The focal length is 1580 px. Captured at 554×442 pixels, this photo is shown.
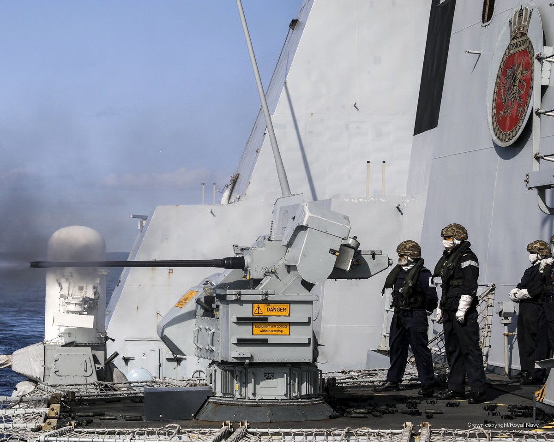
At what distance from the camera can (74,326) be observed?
26.1 metres

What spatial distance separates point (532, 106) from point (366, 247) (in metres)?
6.74

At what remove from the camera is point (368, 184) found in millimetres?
26156

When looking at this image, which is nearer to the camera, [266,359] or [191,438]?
[191,438]

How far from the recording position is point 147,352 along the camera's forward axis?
2719 cm

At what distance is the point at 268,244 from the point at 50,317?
49.4 ft

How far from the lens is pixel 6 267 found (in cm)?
1616

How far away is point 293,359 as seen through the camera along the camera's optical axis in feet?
40.8

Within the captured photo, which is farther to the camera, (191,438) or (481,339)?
(481,339)

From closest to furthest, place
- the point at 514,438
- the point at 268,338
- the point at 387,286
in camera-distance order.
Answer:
1. the point at 514,438
2. the point at 268,338
3. the point at 387,286

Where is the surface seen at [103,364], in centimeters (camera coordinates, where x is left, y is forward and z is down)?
(284, 2577, 234)

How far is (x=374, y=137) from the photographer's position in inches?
1118

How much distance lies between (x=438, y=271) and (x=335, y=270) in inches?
57.7

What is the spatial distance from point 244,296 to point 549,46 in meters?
5.99

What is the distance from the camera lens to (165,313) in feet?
90.8

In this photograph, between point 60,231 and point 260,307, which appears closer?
point 260,307

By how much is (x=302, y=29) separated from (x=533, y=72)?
40.1 feet

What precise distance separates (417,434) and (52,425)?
8.71ft

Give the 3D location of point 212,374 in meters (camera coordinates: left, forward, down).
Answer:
(0.52, 12.76, 1.24)

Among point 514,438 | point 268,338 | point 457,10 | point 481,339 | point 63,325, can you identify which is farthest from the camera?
point 63,325

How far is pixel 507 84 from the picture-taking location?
1842 centimetres

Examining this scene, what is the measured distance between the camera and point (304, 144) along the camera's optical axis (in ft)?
92.3

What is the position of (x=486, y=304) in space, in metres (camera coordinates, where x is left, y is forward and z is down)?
(-2.41, 18.22, 0.97)
